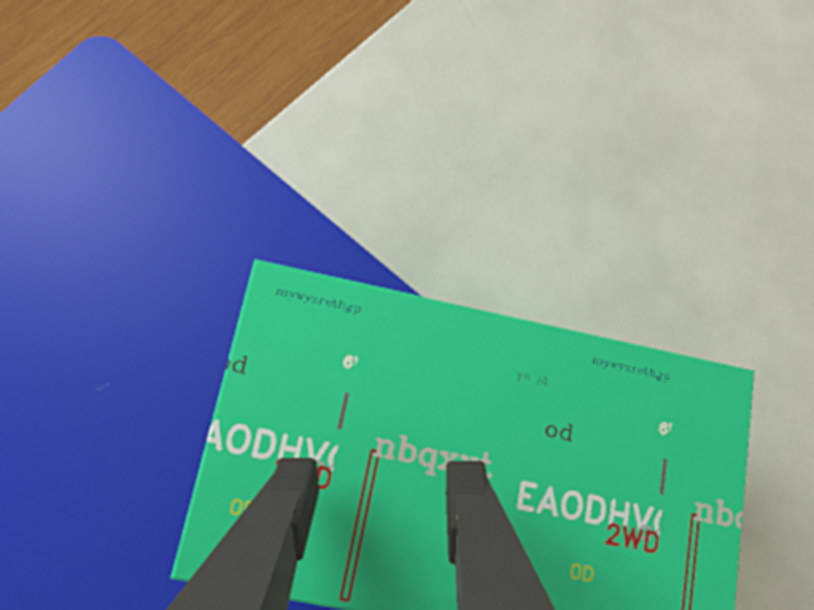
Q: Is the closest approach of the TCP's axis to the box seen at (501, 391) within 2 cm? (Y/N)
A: N
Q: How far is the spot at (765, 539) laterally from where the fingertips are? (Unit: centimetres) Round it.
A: Right 16 cm
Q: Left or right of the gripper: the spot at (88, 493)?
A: Left
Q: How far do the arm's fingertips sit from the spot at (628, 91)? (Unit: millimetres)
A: Approximately 235 mm
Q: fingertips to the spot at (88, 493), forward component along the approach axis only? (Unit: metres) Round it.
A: Approximately 0.06 m
